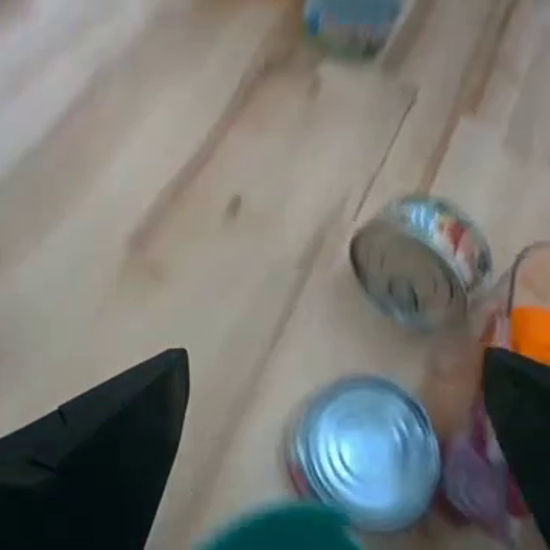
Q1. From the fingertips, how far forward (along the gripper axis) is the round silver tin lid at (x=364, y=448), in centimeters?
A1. 13 centimeters

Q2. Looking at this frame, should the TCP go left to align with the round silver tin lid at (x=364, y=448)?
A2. nope

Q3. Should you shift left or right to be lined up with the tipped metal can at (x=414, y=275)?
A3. right

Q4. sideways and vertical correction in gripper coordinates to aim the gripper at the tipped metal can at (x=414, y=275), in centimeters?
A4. 6 centimeters to the right / 4 centimeters down

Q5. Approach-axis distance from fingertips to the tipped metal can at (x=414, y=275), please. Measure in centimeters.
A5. 19 centimeters

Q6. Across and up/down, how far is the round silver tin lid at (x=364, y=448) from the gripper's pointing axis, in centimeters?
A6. 3 centimeters to the right / 13 centimeters down

